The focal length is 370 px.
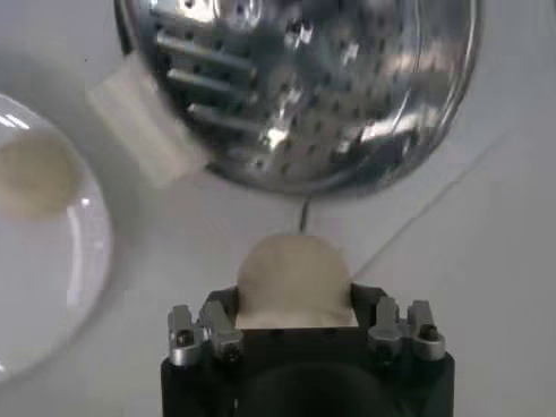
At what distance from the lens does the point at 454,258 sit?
2.123 ft

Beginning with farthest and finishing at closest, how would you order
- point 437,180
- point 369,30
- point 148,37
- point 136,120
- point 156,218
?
point 437,180 > point 156,218 > point 369,30 > point 148,37 > point 136,120

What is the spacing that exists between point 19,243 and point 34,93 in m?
0.159

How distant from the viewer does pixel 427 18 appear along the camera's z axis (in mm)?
362

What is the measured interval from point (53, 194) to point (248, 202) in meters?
0.222

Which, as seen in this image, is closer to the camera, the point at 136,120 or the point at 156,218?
the point at 136,120

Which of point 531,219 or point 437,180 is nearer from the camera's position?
point 437,180

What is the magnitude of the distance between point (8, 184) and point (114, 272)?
0.472 ft

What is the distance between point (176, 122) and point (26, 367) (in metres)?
0.354

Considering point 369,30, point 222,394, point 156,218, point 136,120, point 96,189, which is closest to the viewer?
point 222,394

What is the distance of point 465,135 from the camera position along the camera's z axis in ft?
2.030

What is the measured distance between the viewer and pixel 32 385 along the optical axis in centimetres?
43.3

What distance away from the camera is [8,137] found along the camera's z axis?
376mm

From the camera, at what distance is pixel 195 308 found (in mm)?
492

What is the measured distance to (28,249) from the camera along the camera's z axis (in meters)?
0.407

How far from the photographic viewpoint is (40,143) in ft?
1.255

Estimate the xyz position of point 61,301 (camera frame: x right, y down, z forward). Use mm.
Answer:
(-244, 105, 421)

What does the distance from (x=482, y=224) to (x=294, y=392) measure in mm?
650

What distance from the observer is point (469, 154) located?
0.627m

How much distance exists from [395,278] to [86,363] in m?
0.456

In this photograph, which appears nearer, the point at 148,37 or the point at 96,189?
the point at 148,37

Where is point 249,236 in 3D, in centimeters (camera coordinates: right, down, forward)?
(-3.8, 3.7, 50.5)

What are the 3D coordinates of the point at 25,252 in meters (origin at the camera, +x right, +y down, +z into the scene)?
(-0.274, 0.047, 0.407)
